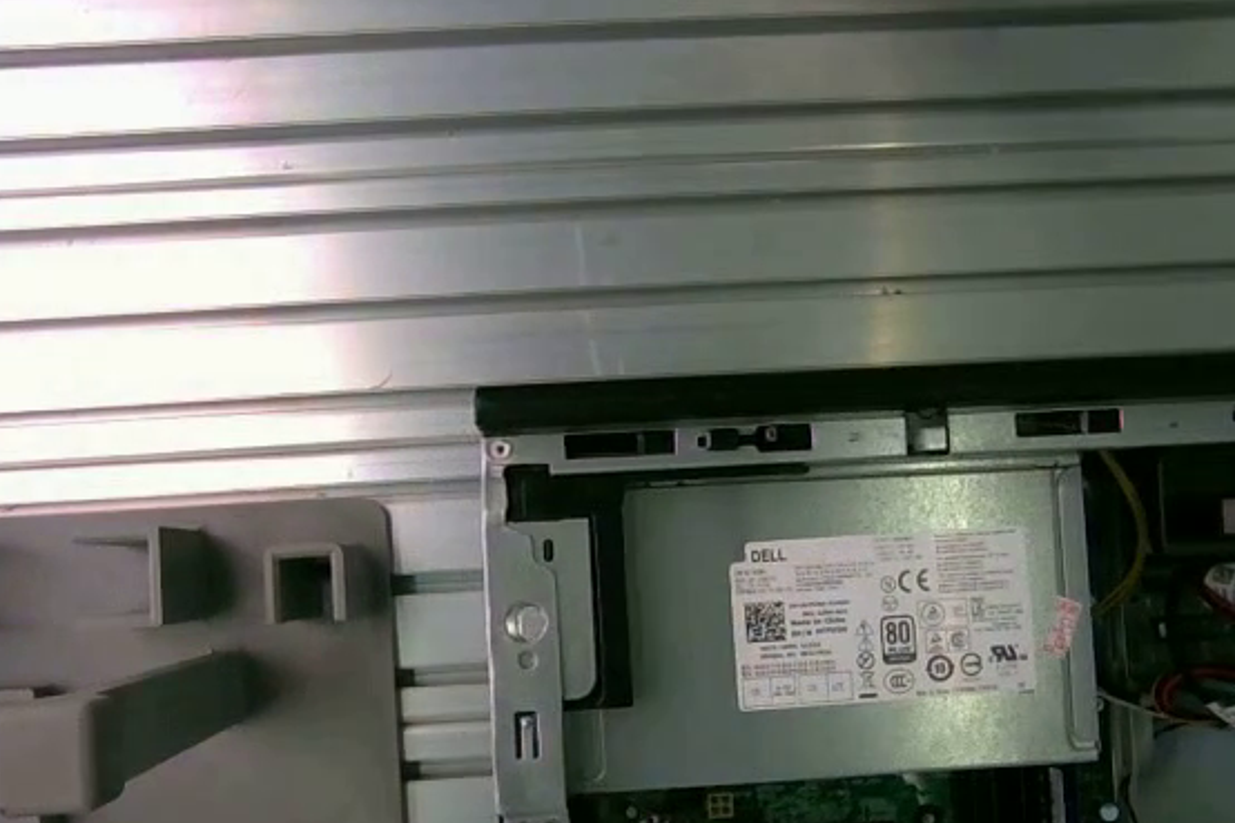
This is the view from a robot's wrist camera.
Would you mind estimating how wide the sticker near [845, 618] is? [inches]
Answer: 1.6 inches
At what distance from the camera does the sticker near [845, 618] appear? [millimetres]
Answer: 224 millimetres
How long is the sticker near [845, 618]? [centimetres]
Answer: 7.6 centimetres
